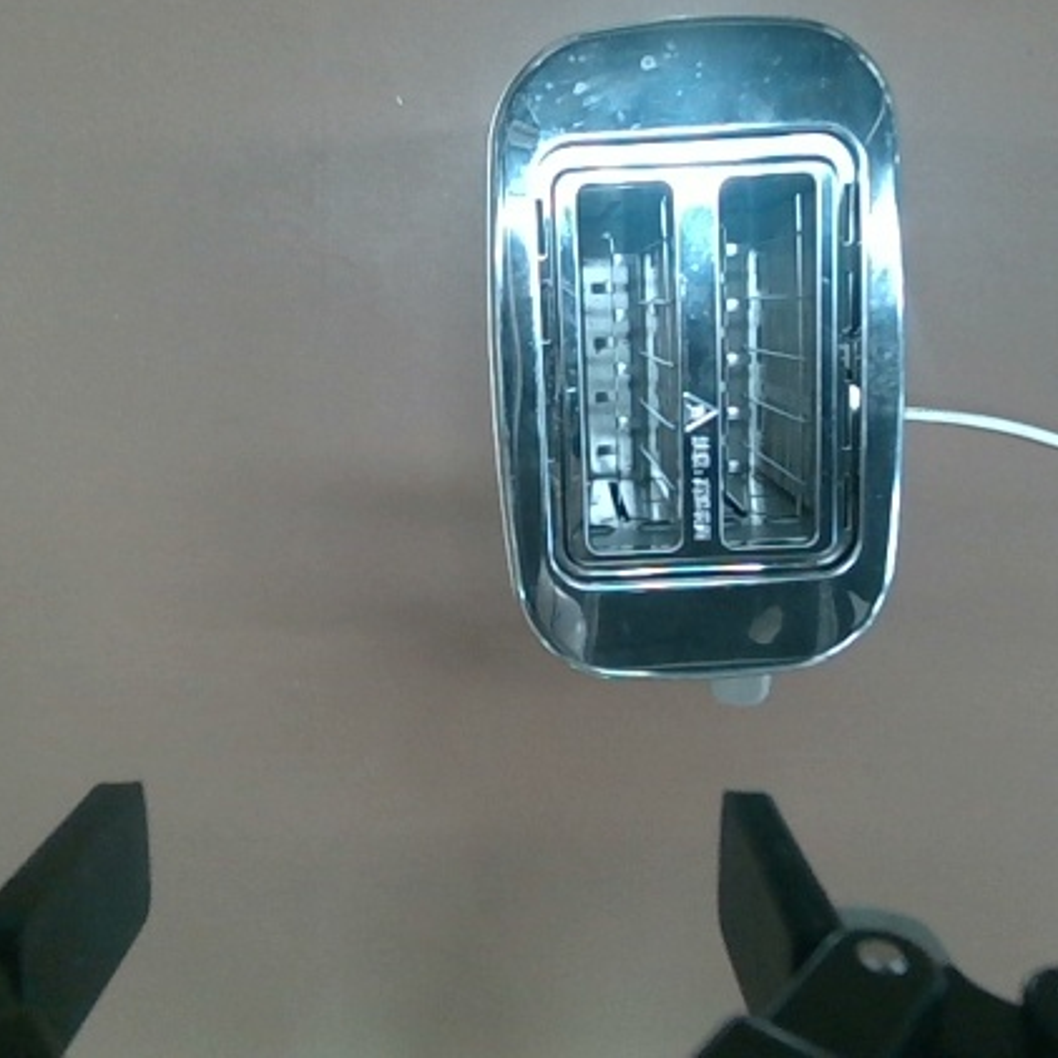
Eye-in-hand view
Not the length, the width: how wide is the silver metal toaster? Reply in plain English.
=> Close to 15.3 centimeters.
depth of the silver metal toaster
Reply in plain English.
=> Its depth is about 35.9 centimeters.
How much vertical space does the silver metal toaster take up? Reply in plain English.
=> I'd say 18.3 centimeters.
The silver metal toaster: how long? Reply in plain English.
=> close to 24.6 centimeters
